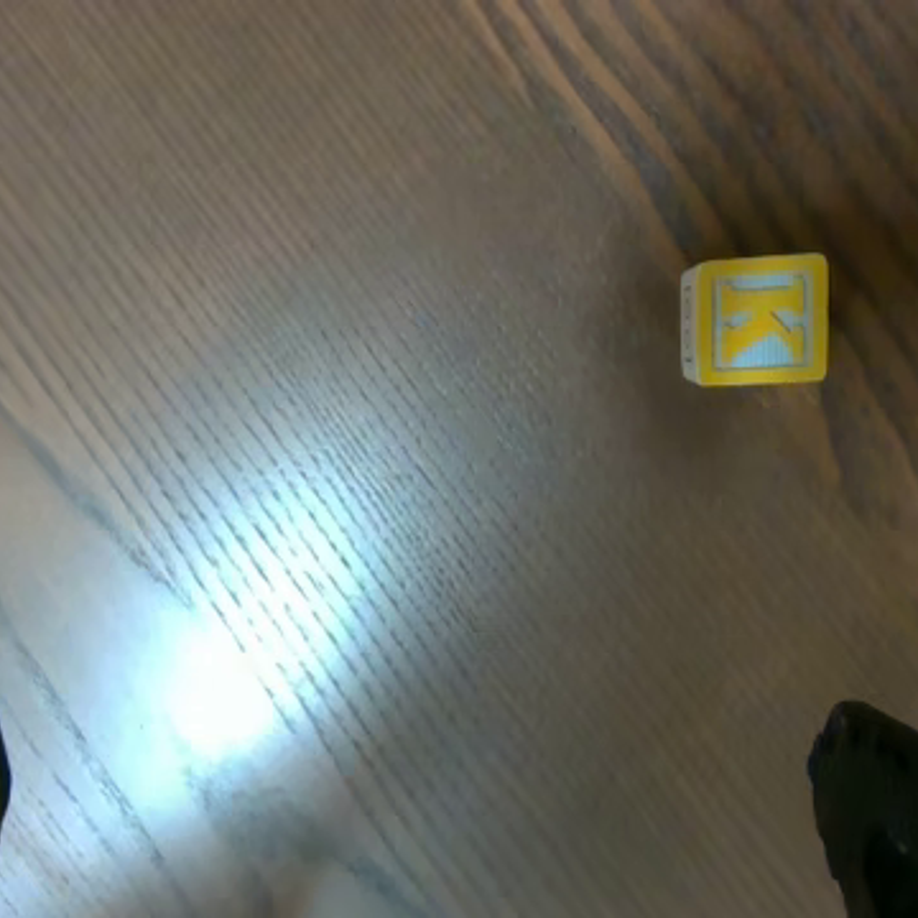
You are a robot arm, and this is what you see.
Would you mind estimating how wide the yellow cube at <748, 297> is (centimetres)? 3.2 centimetres or so.
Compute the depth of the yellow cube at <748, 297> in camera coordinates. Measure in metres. The camera is 0.198 metres from the yellow cube at <748, 297>.
